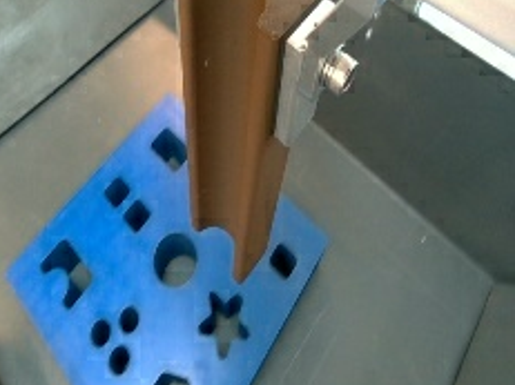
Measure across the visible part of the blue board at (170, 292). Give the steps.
Real size ≈ 23.1 cm
Edges: (67, 202), (258, 370)
Size in pixels = √((258 − 67)² + (370 − 202)²) = 254 px
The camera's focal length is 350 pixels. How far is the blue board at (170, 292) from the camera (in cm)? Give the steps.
Depth = focal length × real size ÷ size in pixels = 350 × 23.1 ÷ 254 = 31.8 cm
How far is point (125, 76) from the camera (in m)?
0.513
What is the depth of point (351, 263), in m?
0.387
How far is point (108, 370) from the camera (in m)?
0.300
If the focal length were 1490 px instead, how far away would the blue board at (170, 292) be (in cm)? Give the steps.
Depth = focal length × real size ÷ size in pixels = 1490 × 23.1 ÷ 254 = 135.5 cm
